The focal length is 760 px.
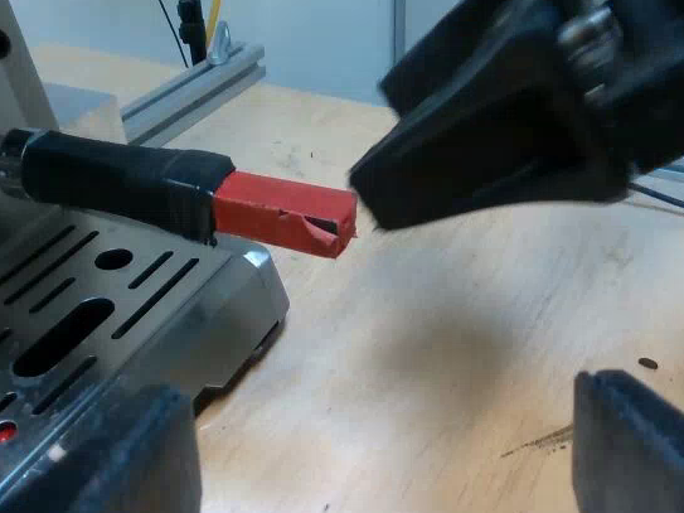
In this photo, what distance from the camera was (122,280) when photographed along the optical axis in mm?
381

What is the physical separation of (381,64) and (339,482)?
102.7 cm

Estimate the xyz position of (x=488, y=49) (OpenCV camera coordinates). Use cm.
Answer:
(3.9, -5.5, 20.3)

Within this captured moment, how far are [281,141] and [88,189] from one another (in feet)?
1.192

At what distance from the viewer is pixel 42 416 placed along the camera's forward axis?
0.310 metres

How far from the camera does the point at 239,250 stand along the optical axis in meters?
0.401

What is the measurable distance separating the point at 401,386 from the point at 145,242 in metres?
0.154

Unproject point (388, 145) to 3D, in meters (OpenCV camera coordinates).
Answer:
(0.014, -0.034, 0.234)

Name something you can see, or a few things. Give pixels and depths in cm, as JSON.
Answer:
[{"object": "wooden table", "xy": [452, 349], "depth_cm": 41.7}, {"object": "espresso machine", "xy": [241, 311], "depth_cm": 38.4}, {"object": "slotted drip tray", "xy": [62, 286], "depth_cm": 38.2}, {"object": "holder", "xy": [112, 179], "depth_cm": 26.5}]

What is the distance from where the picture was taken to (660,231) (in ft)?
1.661

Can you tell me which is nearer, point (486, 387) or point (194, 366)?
point (194, 366)

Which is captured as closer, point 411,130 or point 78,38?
point 411,130

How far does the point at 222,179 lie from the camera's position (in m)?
0.260

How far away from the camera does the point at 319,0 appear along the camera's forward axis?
1.251 meters

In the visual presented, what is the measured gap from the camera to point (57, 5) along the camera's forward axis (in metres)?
1.306

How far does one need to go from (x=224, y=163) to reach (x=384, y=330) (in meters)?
0.192

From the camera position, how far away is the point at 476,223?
51.9 cm

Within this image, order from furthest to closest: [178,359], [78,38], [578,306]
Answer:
[78,38] > [578,306] > [178,359]
